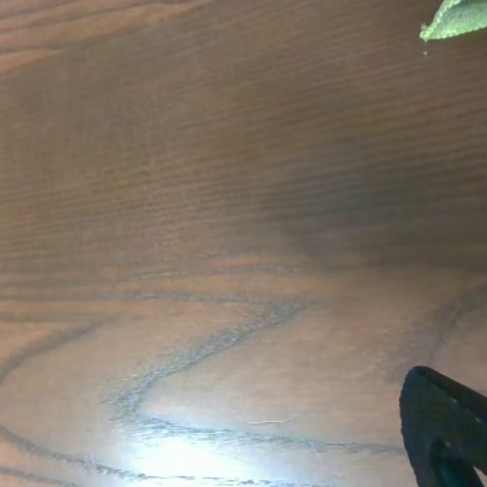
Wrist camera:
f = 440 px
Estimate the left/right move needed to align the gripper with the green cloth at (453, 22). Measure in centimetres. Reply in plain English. I'd say 12.5 cm to the right.
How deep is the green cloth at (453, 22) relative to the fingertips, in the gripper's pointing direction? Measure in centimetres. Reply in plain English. About 15.5 cm.
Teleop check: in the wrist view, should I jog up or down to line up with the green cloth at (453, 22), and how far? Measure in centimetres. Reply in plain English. Target offset 8.0 cm up.
